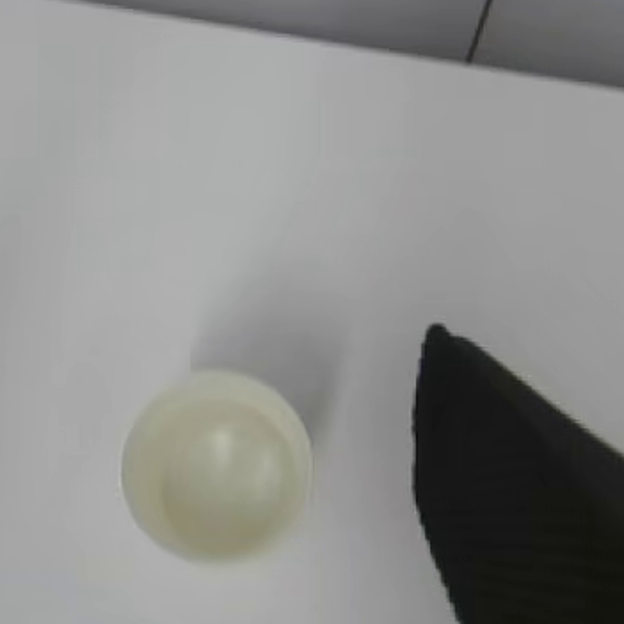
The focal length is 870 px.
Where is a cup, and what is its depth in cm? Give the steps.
Pixel: (217, 466)
Edges: (149, 536), (285, 401)
Size in the image = √((285 - 149)² + (536 - 401)²) = 192 px
Physical size ≈ 7.5 cm
Distance = focal length · physical size / size in the image = 870 · 7.5 / 192 = 34.0 cm
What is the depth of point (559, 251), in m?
0.454
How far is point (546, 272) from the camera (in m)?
0.449
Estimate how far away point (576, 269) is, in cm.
44.9
